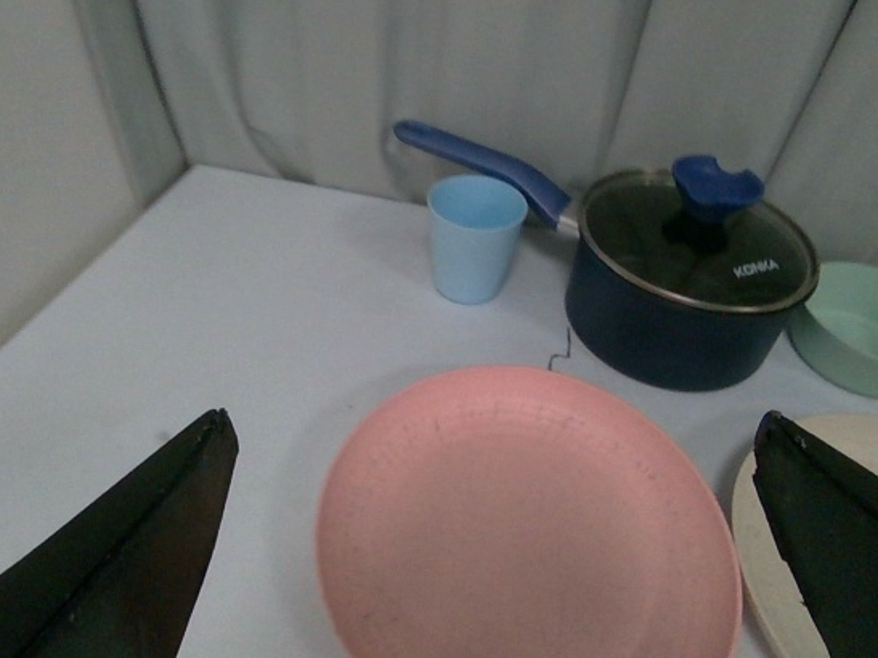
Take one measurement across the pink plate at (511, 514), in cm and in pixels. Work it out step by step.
Physical size ≈ 22.3 cm
Edge pixels: (320, 511), (719, 511)
Apparent size = 719 - 320 = 399 px
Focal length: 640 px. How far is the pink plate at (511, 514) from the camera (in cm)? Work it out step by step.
Distance = focal length * physical size / apparent size = 640 * 22.3 / 399 = 35.8 cm
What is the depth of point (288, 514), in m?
0.376
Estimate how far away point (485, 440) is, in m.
0.417
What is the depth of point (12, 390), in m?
0.433
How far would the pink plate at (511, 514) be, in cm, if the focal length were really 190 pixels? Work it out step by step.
Distance = focal length * physical size / apparent size = 190 * 22.3 / 399 = 10.6 cm
